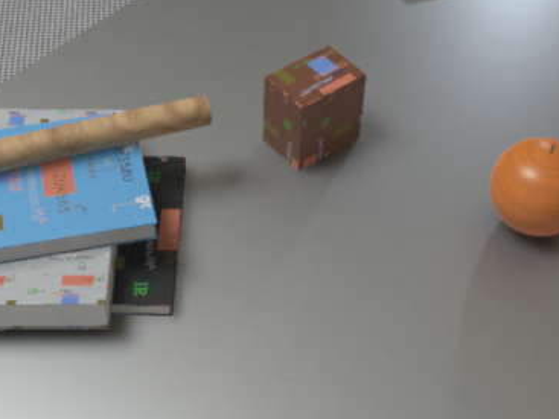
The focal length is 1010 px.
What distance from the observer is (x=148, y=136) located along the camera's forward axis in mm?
813

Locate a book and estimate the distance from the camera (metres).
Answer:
[20,207], 0.769 metres

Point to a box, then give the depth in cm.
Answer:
[313,107], 84.6 cm

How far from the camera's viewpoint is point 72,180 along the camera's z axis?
791 millimetres

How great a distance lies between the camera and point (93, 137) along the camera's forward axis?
2.610ft

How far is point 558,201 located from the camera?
2.605 feet

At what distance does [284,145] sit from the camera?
88.9 cm

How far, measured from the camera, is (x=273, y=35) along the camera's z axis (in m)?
1.022

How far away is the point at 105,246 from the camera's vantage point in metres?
0.768
